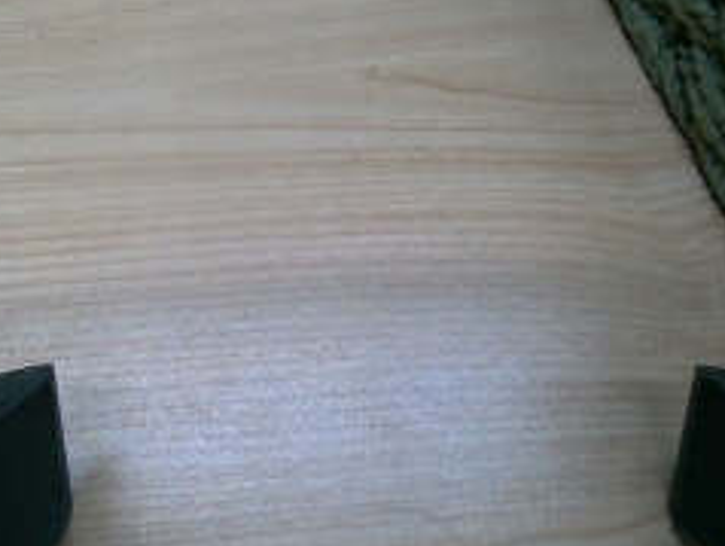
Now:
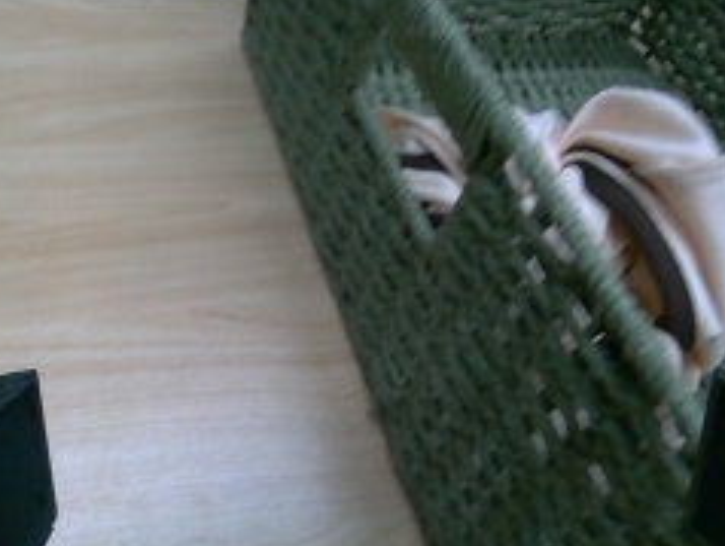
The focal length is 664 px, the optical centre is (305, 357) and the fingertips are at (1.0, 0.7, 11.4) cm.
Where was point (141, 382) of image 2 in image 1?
[272, 192]
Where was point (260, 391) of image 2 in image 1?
[503, 216]
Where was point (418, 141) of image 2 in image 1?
out of view
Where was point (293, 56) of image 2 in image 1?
out of view
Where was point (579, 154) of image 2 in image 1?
out of view
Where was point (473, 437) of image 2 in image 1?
out of view
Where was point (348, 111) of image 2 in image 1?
out of view
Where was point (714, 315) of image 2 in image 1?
out of view
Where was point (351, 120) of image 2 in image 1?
out of view
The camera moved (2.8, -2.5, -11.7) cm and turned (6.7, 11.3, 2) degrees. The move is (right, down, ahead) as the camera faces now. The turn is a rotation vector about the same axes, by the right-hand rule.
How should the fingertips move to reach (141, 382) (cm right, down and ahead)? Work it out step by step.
In image 1: (272, 192)
Lens distortion: small
Corrected for the turn = (272, 192) rotated by (-6.7, -11.3, -2) degrees = (135, 273)
Shift in y = 273 - 382 = -109 px
Pixels from centre = 273 - 357 = -84 px
Depth = (focal length * move down - pixels from centre * move ahead) / shift = (664 * (-2.5) - (-84) * (-11.7)) / (-109) = (-1660 - 982.8) / (-109) = -2642.8 / (-109) = 24.2 cm
Right of the camera = (x - centre x) * depth / focal length = (141 - 305) * 24.2 / 664 = -6.0 cm
Down from the camera = (y - centre y) * depth / focal length = (382 - 357) * 24.2 / 664 = 0.9 cm
From the fingertips = (right, down, depth) - fingertips = (-6.0, 0.9, 24.2) - (1.0, 0.7, 11.4) = (-7.0, 0.2, 12.8) cm
Between the fingers? no
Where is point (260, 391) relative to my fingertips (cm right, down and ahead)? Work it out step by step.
In image 1: (503, 216)
Lens distortion: small
Corrected for the turn = (503, 216) rotated by (-6.7, -11.3, -2) degrees = (361, 295)
Shift in x = 361 - 260 = 101 px
Pixels from centre = 361 - 305 = 56 px
Depth = (focal length * move right - pixels from centre * move ahead) / shift = (664 * 2.8 - 56 * (-11.7)) / 101 = (1859.2 - (-655.2)) / 101 = 2514.4 / 101 = 24.9 cm
Right of the camera = (x - centre x) * depth / focal length = (260 - 305) * 24.9 / 664 = -1.7 cm
Down from the camera = (y - centre y) * depth / focal length = (391 - 357) * 24.9 / 664 = 1.3 cm
From the fingertips = (right, down, depth) - fingertips = (-1.7, 1.3, 24.9) - (1.0, 0.7, 11.4) = (-2.7, 0.6, 13.5) cm
Between the fingers? no
